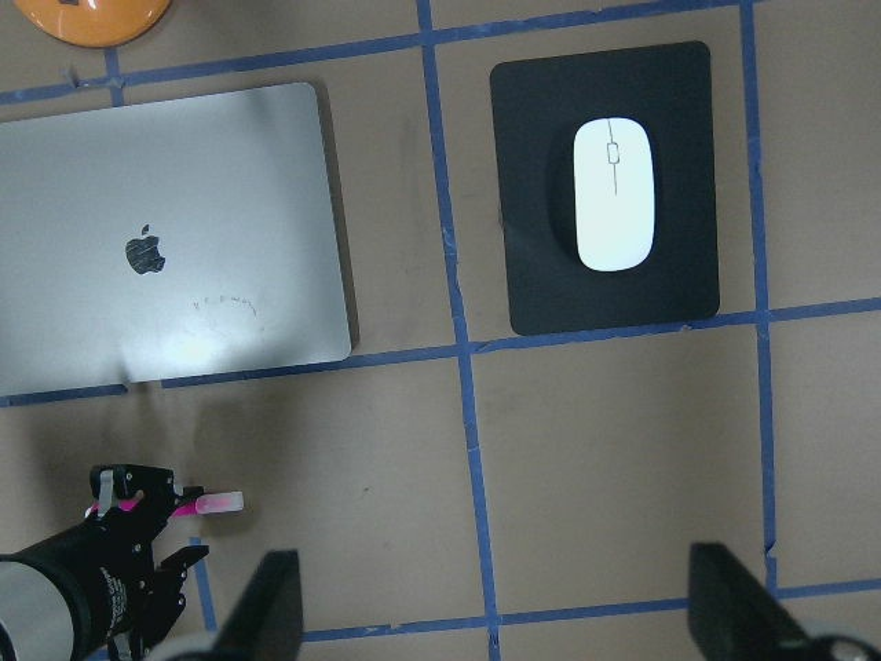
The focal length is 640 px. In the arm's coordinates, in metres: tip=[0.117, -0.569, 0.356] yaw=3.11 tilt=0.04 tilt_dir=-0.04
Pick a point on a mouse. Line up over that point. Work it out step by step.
Mouse: at (613, 168)
Spot straight below the gripper: (479, 360)
Offset right in the image ≈ 0.100 m
Offset up in the image ≈ 0.146 m
Image right, in the arm's axes = (cos(yaw), sin(yaw)) = (cos(3.11), sin(3.11)) = (-1.000, 0.032)
Image up, in the arm's axes = (-sin(yaw), cos(yaw)) = (-0.032, -1.000)
Move = offset right × image right + offset up × image up = 0.100 × (-1.000, 0.032) + 0.146 × (-0.032, -1.000) = (-0.105, -0.143) m
Goal = tip + move = (0.117, -0.569) + (-0.105, -0.143) = (0.012, -0.712) m
Distance to move = √((-0.105)² + (-0.143)²) = 0.177 m
Lined up already (within 0.02 m)? 0.177 ≥ 0.02, so no
